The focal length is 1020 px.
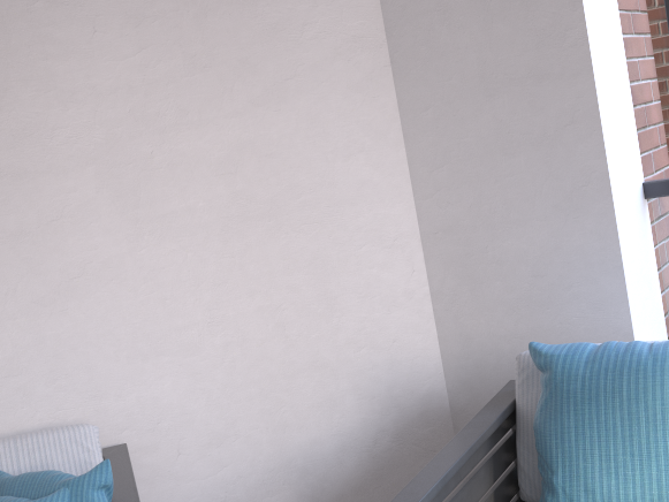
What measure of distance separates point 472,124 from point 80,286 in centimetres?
123

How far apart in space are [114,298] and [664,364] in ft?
4.90

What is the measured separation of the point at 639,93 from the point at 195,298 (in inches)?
59.1

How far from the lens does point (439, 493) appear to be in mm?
2372

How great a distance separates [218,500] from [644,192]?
1568 millimetres

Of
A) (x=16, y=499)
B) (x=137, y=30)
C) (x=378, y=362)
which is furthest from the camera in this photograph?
(x=378, y=362)

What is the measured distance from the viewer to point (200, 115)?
295 centimetres

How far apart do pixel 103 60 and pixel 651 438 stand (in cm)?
175

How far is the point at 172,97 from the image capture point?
2928 millimetres

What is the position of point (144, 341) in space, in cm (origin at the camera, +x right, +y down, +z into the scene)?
(-55, 26, 294)

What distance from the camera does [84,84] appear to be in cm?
286

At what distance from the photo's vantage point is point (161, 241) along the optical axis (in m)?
2.94

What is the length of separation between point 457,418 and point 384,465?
27cm

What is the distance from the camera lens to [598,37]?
2874 millimetres

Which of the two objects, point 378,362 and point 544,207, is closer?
point 544,207

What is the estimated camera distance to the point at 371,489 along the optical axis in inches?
124

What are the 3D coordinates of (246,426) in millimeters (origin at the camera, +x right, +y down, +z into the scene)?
(-262, 525, 3038)

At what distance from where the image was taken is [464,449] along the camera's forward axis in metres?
2.45

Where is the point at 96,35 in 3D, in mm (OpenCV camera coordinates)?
(-677, -613, 2864)

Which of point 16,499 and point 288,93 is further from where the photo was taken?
point 288,93

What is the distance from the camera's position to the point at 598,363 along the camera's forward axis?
2.43 meters

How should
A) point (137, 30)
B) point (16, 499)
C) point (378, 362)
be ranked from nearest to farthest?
point (16, 499) → point (137, 30) → point (378, 362)
